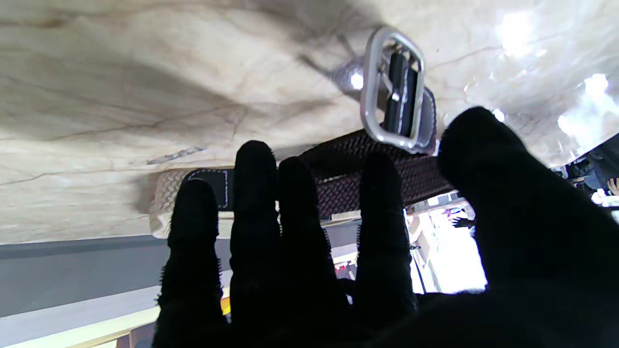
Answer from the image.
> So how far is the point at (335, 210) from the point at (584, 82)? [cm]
Roughly 20.6 centimetres in a straight line.
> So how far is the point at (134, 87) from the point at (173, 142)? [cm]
Roughly 5.4 centimetres in a straight line.
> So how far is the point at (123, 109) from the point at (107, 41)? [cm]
Roughly 4.1 centimetres in a straight line.
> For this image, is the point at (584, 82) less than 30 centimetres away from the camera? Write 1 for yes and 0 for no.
1
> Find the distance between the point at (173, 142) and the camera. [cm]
The point at (173, 142) sits about 15.3 centimetres away.
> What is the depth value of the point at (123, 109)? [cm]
Depth: 11.5 centimetres.
